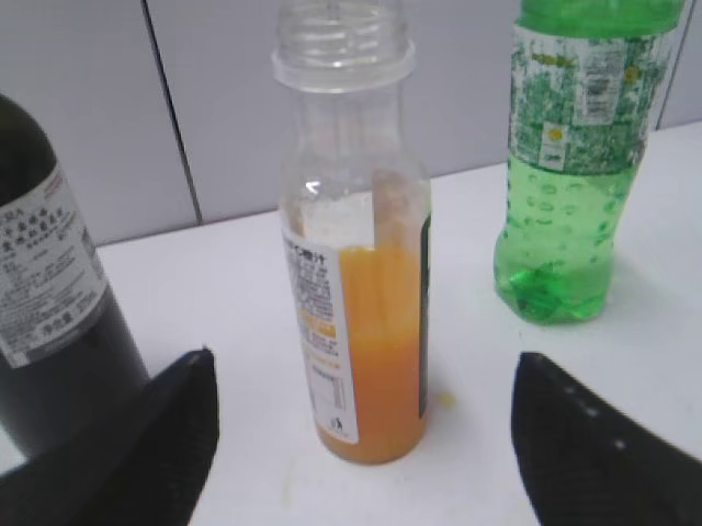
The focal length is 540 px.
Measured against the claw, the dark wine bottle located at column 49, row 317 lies left.
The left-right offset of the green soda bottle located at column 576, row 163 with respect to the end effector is 94 millimeters to the right.
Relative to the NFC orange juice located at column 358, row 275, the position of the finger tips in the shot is lower.
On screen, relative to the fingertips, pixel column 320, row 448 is lower.
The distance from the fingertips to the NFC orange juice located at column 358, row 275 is 56 millimeters.
